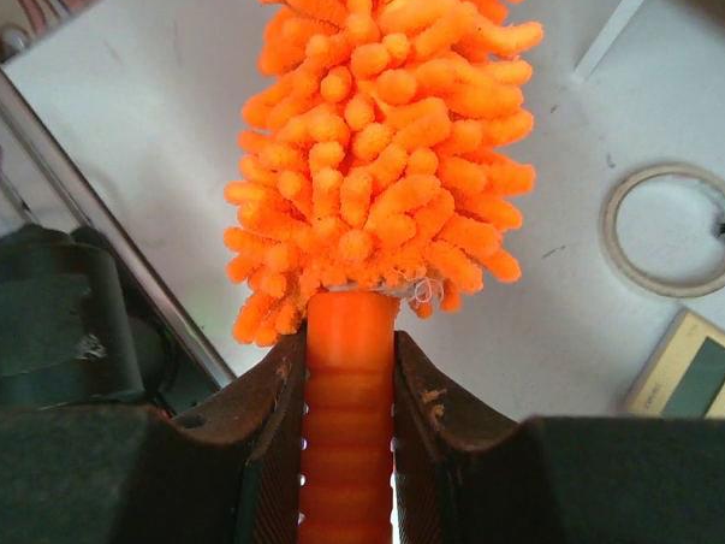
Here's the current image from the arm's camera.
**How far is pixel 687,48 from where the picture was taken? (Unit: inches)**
Pixel 687,48 sits about 14.1 inches away.

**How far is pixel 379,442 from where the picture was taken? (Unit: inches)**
Pixel 379,442 sits about 4.4 inches away.

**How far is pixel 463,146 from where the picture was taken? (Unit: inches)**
Pixel 463,146 sits about 4.5 inches away.

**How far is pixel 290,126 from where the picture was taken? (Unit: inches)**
Pixel 290,126 sits about 4.8 inches away.

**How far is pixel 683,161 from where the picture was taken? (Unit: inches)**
Pixel 683,161 sits about 13.4 inches away.

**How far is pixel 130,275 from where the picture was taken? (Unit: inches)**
Pixel 130,275 sits about 12.8 inches away.

